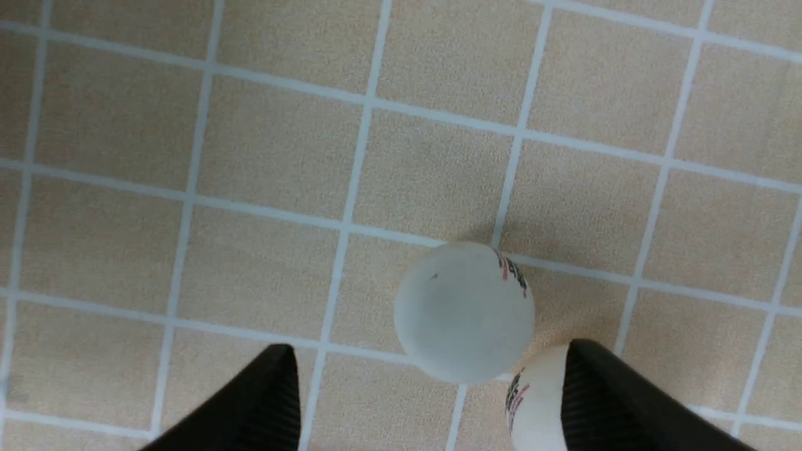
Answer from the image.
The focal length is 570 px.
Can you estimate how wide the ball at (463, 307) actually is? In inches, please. Approx. 1.5 inches.
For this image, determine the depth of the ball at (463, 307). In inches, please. Approx. 5.7 inches.
